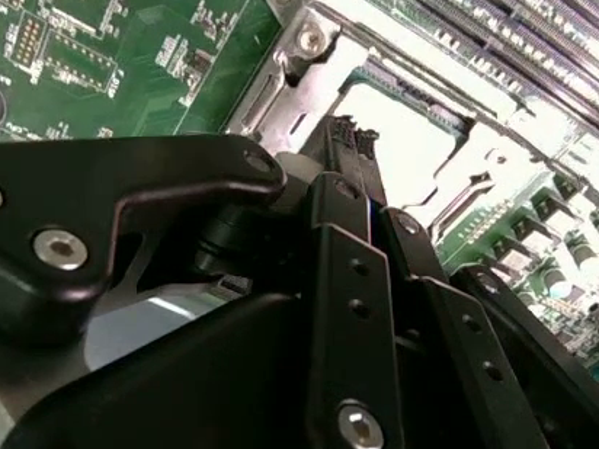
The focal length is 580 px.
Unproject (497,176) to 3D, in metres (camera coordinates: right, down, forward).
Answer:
(0.063, -0.015, 0.184)

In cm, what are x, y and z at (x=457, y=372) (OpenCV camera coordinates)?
(2.4, 2.2, 8.7)

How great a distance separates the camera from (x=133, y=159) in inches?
3.79

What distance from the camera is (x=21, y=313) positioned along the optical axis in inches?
2.69

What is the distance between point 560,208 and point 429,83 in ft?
0.211

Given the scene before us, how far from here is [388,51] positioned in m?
0.161

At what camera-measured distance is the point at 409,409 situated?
0.085 metres

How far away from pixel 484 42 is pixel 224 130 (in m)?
0.078

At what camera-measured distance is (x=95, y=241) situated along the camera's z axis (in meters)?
0.077

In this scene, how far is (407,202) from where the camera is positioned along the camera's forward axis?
18.8 cm

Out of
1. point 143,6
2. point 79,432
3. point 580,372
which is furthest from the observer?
point 143,6

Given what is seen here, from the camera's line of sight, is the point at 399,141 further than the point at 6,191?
Yes

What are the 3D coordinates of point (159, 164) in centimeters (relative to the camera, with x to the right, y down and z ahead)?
(-2.4, -1.0, 9.9)

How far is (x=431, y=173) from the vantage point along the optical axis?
18.1cm

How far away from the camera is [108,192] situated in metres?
0.086

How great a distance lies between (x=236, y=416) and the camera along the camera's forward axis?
69mm

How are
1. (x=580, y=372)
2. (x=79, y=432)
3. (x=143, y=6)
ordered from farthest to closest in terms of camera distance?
(x=143, y=6) → (x=580, y=372) → (x=79, y=432)

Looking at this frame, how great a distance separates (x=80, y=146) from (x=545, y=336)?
95mm

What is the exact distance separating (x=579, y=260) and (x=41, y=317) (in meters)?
0.186

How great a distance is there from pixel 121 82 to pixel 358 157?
0.076 m

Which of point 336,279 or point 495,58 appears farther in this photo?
point 495,58
